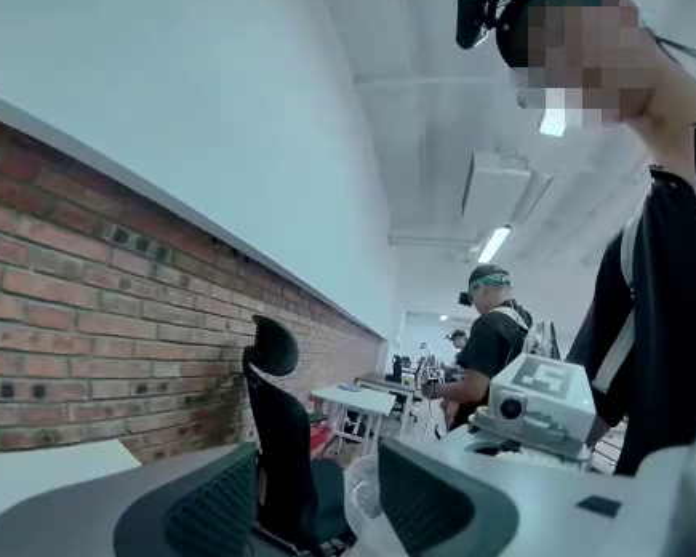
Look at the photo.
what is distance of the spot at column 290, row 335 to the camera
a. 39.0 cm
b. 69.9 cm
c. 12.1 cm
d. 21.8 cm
b. 69.9 cm
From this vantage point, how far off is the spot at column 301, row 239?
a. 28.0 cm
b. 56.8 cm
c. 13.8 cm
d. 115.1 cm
d. 115.1 cm
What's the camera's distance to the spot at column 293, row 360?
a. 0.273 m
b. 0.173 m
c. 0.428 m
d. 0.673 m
d. 0.673 m
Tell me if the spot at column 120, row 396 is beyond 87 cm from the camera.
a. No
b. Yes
a. No
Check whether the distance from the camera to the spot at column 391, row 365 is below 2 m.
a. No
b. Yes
a. No
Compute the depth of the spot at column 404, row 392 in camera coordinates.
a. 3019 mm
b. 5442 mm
a. 3019 mm
